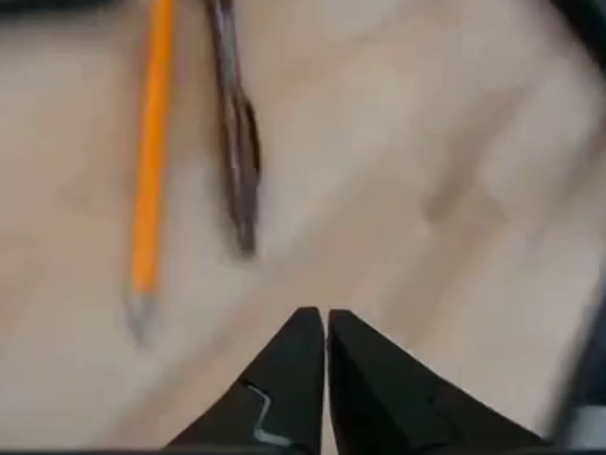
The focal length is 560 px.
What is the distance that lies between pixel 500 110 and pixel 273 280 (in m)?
0.183

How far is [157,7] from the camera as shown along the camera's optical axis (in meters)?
0.198

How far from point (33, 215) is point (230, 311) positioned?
67 mm

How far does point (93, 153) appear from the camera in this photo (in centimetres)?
16.9

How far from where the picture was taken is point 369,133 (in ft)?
0.795

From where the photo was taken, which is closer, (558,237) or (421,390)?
(421,390)

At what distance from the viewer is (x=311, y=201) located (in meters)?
0.213

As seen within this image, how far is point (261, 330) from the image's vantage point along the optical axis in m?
0.184

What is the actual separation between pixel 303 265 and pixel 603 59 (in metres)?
0.313

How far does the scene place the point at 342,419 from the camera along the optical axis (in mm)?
89

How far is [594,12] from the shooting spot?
38.0 centimetres

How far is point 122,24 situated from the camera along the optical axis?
189 mm

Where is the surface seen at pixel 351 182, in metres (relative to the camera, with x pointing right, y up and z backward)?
(0.019, 0.018, -0.227)

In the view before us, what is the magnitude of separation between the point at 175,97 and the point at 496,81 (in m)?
0.199

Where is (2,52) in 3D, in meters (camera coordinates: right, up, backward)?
(-0.090, 0.053, -0.162)

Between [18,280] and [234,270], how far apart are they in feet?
0.219

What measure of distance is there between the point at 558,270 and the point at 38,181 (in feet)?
0.827

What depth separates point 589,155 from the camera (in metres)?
0.352

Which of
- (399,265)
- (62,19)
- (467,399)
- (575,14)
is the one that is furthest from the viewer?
(575,14)

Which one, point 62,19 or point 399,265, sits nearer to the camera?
point 62,19

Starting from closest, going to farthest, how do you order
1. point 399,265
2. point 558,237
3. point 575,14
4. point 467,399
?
point 467,399
point 399,265
point 558,237
point 575,14

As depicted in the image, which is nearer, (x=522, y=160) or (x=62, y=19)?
(x=62, y=19)

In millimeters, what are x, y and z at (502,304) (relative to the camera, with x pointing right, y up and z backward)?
(91, -35, -258)
